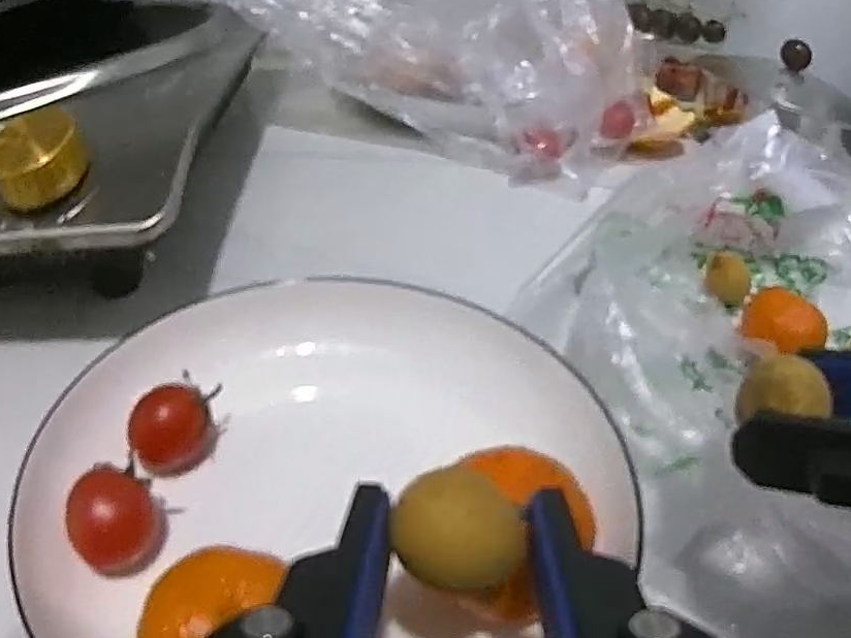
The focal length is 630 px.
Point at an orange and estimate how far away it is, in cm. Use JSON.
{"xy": [209, 587], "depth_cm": 11.7}
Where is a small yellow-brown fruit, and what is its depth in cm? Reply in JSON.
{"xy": [455, 528], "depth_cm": 10.8}
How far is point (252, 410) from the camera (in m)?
0.208
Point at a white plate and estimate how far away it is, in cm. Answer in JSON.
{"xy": [352, 383], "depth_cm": 22.0}
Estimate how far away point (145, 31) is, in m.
0.302
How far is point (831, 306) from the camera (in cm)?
31.1
